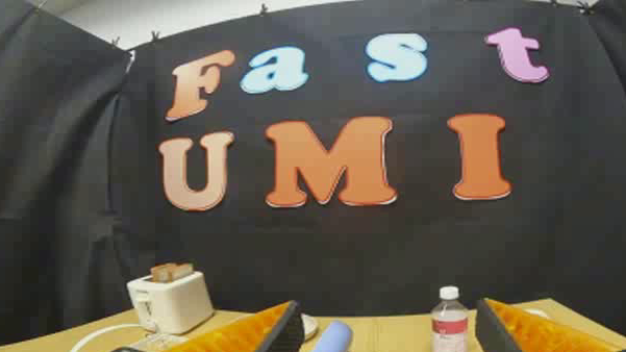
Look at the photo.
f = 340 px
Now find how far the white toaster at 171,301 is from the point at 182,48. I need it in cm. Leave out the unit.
92.7
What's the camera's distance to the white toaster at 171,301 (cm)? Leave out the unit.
66.4
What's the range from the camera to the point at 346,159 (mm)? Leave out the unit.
860
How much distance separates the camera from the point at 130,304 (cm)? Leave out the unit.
103.2
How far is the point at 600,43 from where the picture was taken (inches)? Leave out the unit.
26.2
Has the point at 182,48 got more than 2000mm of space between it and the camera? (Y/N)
N.
